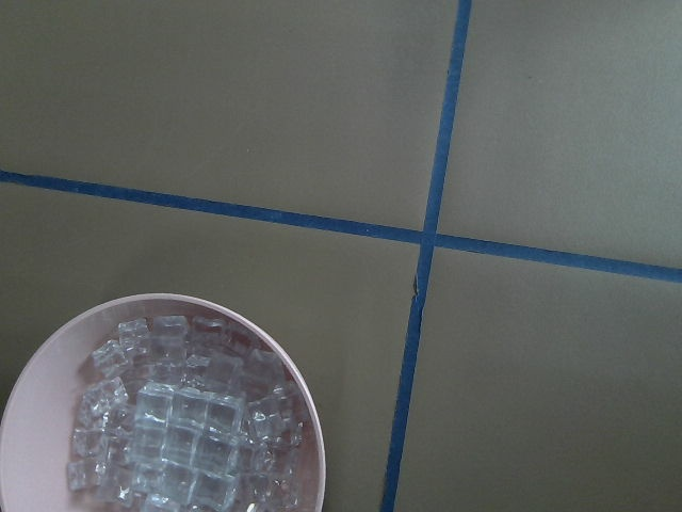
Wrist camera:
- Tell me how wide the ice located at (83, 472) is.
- 2.4 cm
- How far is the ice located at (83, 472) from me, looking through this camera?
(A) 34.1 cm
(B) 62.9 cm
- (A) 34.1 cm
